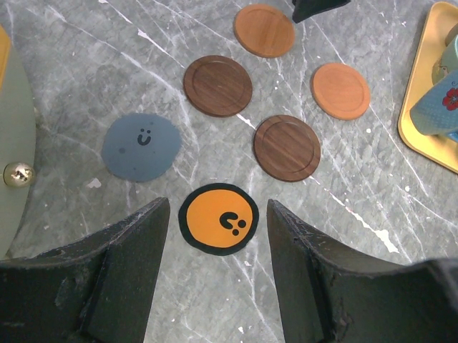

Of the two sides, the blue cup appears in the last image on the right.
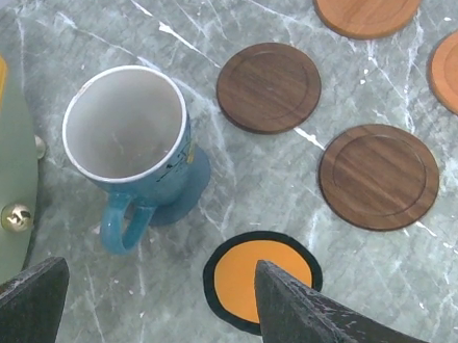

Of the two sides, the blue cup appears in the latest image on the left.
